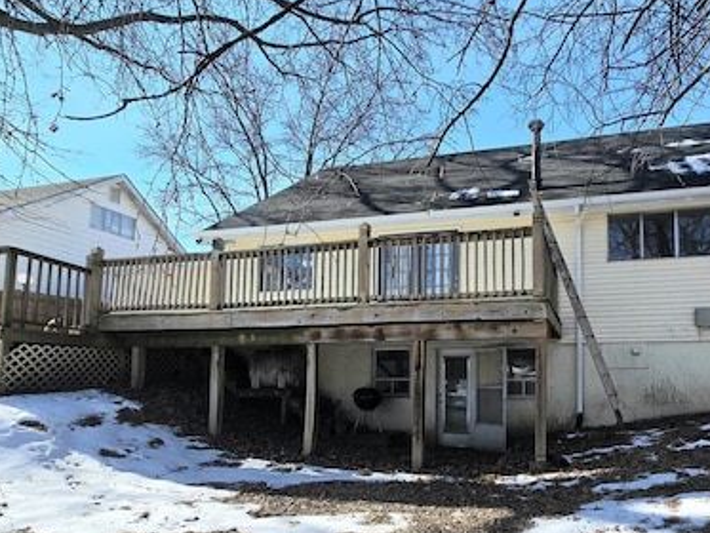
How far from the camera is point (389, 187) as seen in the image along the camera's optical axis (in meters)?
13.6

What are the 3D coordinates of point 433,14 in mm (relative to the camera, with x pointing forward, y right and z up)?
(4816, 642, 1940)

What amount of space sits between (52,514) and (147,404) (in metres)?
4.35

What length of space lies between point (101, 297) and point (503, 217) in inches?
285

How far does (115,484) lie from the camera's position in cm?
670

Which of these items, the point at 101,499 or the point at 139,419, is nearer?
the point at 101,499

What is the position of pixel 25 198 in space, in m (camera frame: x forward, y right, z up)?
(21.07, -10.21, 1.96)

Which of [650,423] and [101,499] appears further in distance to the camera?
[650,423]

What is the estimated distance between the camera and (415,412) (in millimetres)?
8647

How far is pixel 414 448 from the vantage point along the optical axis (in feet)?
28.0

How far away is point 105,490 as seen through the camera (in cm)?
642

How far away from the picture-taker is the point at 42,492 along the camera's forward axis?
20.2 ft

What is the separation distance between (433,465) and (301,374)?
12.0ft

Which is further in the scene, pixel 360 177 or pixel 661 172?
pixel 360 177

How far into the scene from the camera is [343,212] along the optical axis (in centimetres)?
1294

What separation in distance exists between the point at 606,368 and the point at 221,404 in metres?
6.52

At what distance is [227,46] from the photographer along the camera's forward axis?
4715 millimetres

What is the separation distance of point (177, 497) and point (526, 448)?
5.80 m

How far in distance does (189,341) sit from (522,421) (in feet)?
19.9

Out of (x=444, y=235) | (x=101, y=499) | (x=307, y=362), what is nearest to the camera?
(x=101, y=499)

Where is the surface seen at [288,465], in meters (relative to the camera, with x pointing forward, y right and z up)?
(8.22, -0.91, -2.80)

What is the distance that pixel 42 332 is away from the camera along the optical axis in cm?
963

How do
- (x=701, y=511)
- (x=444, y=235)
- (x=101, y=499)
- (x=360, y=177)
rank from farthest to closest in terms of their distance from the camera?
(x=360, y=177) → (x=444, y=235) → (x=101, y=499) → (x=701, y=511)
